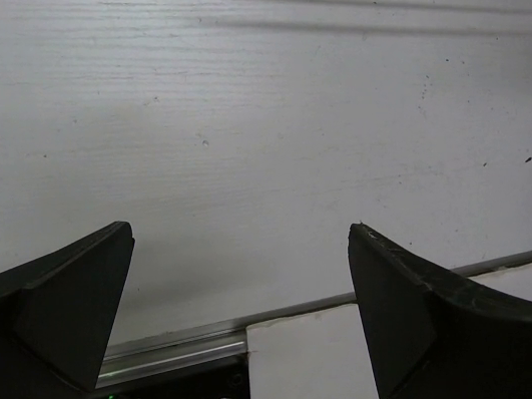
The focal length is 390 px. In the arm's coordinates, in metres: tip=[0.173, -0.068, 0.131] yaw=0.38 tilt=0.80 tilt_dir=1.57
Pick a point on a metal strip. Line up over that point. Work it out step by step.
Metal strip: at (131, 360)
Where the gripper would land: (180, 186)
Offset right in the image ≈ -0.037 m
Offset up in the image ≈ -0.121 m
Image right, in the arm's axes = (cos(yaw), sin(yaw)) = (cos(0.38), sin(0.38)) = (0.929, 0.371)
Image up, in the arm's axes = (-sin(yaw), cos(yaw)) = (-0.371, 0.929)
Move = offset right × image right + offset up × image up = -0.037 × (0.929, 0.371) + (-0.121) × (-0.371, 0.929) = (0.011, -0.126) m
Target = tip + move = (0.173, -0.068) + (0.011, -0.126) = (0.184, -0.194) m
Length of the move = √(0.011² + (-0.126)²) = 0.126 m
Lined up to begin with (within 0.02 m)? 0.126 ≥ 0.02, so no
